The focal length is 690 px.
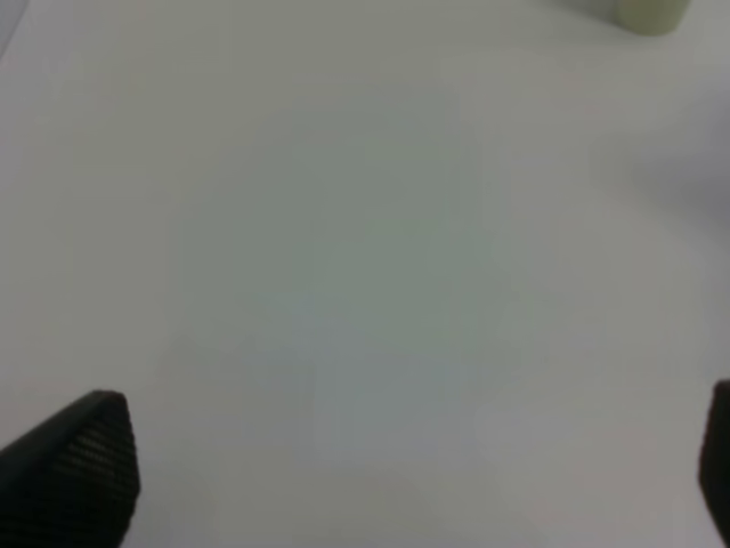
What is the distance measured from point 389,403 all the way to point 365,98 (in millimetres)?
194

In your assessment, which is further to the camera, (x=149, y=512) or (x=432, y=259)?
(x=432, y=259)

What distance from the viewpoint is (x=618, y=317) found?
0.313 meters

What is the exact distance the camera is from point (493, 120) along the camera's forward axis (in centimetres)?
39.1

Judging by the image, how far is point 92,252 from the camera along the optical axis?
33.1 cm

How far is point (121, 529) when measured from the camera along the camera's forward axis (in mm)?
87

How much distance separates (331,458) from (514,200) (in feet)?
0.540

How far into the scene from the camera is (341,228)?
1.124 ft

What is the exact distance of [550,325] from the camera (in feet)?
1.017

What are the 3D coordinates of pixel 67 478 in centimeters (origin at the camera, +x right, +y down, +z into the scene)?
(-3.9, 2.6, 9.1)

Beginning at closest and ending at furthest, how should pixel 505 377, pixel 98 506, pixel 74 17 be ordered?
1. pixel 98 506
2. pixel 505 377
3. pixel 74 17

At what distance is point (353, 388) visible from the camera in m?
0.290

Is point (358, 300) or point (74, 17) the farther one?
point (74, 17)

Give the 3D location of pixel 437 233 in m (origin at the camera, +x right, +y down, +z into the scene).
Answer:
(0.033, -0.022, 0.341)

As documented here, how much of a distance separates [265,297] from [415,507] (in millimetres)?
116

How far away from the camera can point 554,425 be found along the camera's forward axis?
11.09 inches

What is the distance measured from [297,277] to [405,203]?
0.232 feet

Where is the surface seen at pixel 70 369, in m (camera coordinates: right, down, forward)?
(-0.127, 0.038, 0.293)

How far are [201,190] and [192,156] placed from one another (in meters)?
0.026

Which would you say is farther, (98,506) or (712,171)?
(712,171)

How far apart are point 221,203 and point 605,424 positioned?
20.8 cm

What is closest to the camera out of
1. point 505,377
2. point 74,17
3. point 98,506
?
point 98,506

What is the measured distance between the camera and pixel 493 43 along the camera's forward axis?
1.423 ft
